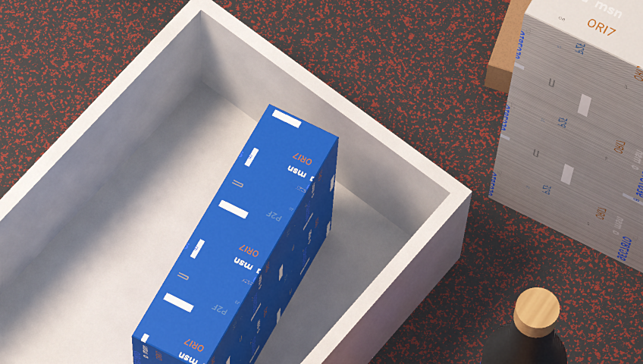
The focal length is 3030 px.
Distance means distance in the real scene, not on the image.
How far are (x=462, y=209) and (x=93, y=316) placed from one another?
294mm

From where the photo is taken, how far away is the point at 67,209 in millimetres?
2302

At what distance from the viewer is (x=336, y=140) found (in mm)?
2179

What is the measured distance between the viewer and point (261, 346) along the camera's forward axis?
2275 millimetres

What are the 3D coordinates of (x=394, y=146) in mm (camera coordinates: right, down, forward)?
(54, -26, 2228)

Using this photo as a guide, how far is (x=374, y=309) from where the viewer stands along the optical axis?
218.8 cm

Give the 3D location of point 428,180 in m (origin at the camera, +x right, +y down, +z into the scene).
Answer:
(0.079, -0.001, 2.224)

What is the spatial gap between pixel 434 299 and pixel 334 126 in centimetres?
15.8

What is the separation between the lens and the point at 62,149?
2218mm

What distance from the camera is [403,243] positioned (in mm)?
2323

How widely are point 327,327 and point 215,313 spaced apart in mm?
192

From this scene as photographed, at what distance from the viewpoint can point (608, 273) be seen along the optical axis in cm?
232.2

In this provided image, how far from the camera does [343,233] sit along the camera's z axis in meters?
2.325

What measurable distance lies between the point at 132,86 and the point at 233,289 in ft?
0.681

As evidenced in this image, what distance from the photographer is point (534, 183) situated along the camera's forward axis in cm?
228.6

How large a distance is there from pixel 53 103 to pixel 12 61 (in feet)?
0.162

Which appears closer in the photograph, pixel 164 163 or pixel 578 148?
pixel 578 148

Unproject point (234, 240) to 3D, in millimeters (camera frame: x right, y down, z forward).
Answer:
(-61, 42, 2142)

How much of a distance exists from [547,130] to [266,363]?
0.916ft
